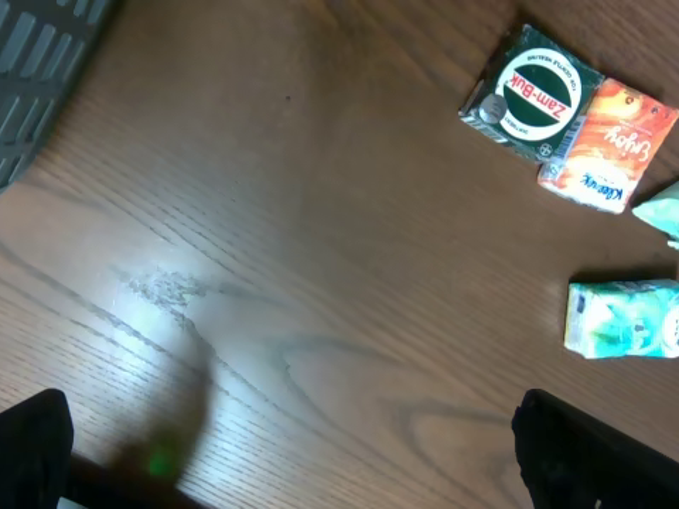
Prompt: Compared with 10 cm, is the orange box near (610, 142) narrower? Write 1 for yes and 0 for no.
Response: 1

Prompt: In the image, is the orange box near (610, 142) up or down from the tissue pack?
Response: up

Prompt: Should the tissue pack be moved right or left so that it lands in the horizontal middle of the photo?
Response: left

